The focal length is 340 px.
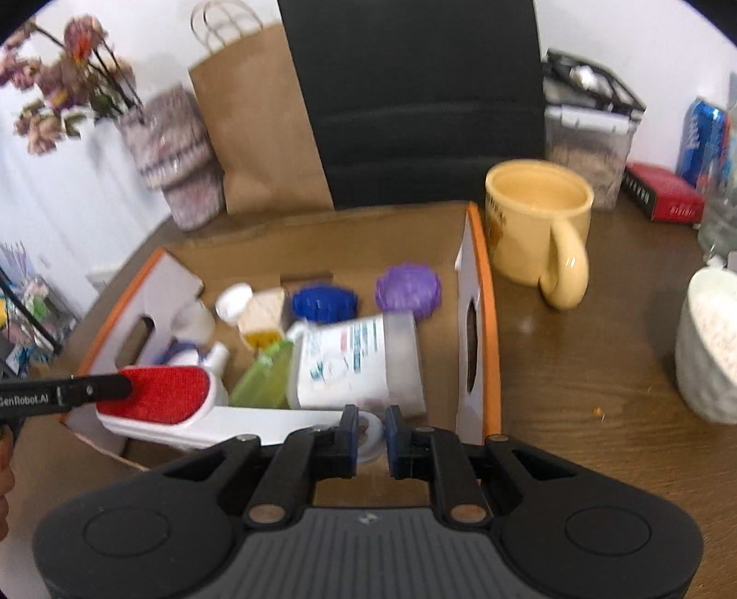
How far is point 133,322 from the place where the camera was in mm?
281

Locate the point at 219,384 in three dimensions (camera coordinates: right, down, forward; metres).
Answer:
(-0.094, 0.033, 0.198)

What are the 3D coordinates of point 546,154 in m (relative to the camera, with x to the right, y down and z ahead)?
(0.185, -0.186, 0.290)

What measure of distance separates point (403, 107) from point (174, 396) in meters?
0.328

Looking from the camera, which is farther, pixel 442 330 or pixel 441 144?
pixel 441 144

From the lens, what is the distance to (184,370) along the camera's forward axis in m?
0.204

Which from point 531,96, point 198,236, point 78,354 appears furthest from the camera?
point 198,236

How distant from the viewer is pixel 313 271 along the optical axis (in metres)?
0.324

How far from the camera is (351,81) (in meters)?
0.282

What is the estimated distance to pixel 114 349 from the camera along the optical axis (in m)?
0.258

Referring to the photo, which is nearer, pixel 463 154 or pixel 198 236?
pixel 463 154

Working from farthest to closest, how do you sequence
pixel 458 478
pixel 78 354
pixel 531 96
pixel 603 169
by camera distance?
pixel 78 354, pixel 603 169, pixel 531 96, pixel 458 478

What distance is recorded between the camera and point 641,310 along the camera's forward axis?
0.227 m

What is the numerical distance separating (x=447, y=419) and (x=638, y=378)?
0.150 meters

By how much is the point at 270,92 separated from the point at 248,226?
19.2 centimetres

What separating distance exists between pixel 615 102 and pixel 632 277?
0.602 ft

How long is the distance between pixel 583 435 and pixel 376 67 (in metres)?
0.362

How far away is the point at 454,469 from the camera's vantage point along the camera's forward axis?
0.243 feet

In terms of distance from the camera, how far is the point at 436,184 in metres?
0.352

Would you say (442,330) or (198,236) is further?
(198,236)

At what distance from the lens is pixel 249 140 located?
40.1 centimetres

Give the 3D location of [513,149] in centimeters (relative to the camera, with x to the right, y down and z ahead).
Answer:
(14.6, -18.5, 29.2)

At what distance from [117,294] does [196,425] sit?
1.385ft
